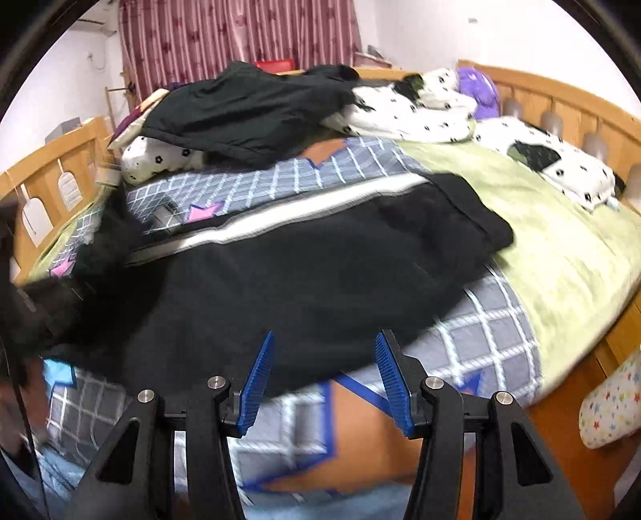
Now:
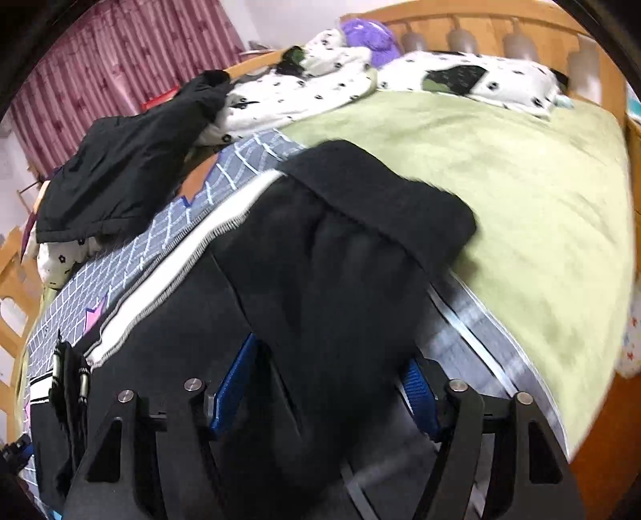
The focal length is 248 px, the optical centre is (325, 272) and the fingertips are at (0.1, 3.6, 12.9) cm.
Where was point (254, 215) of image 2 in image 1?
[409, 196]
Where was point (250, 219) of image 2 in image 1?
[406, 197]
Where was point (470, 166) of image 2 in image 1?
[520, 222]
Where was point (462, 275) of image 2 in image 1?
[499, 263]
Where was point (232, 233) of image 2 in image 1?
[390, 199]
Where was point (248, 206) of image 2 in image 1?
[405, 189]
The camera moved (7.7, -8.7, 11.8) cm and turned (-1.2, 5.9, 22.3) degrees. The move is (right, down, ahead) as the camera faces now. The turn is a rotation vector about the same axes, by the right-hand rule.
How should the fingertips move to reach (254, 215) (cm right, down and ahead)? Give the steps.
In image 1: (409, 196)
Lens distortion: too large to triangulate
Depth: about 15.7 cm
Right of the camera: about -4.7 cm
Down from the camera: about -3.8 cm
From the fingertips = (right, down, depth) - fingertips = (-4.7, -3.8, 15.7) - (0.1, 3.6, 12.9) = (-4.8, -7.4, 2.8) cm
Between the fingers? no
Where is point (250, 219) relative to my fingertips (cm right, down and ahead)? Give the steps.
In image 1: (406, 197)
Lens distortion: too large to triangulate
Depth: about 15.7 cm
Right of the camera: about -4.9 cm
Down from the camera: about -3.6 cm
From the fingertips = (right, down, depth) - fingertips = (-4.9, -3.6, 15.7) - (0.1, 3.6, 12.9) = (-5.0, -7.2, 2.8) cm
Between the fingers? no
